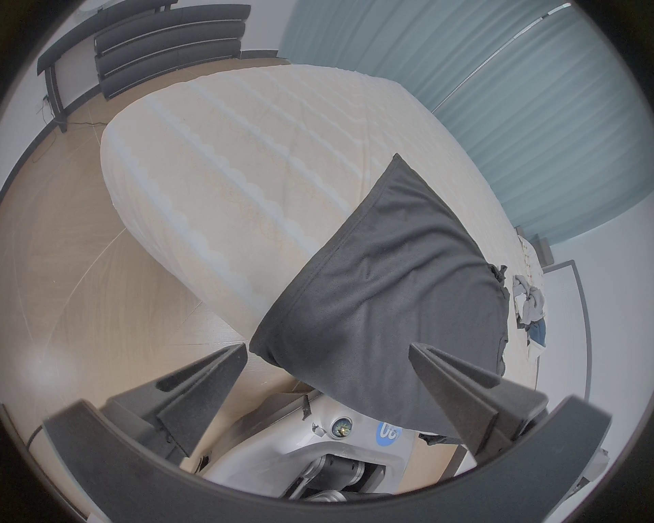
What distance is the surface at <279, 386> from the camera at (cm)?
52.3 centimeters, roughly.
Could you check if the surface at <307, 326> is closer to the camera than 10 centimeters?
no
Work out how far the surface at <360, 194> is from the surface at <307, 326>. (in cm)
Close to 18.6 centimeters.
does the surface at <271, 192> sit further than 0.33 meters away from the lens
no
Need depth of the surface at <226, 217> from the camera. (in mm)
Close to 154 millimeters.
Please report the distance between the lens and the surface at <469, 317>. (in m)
Approximately 0.280 meters.
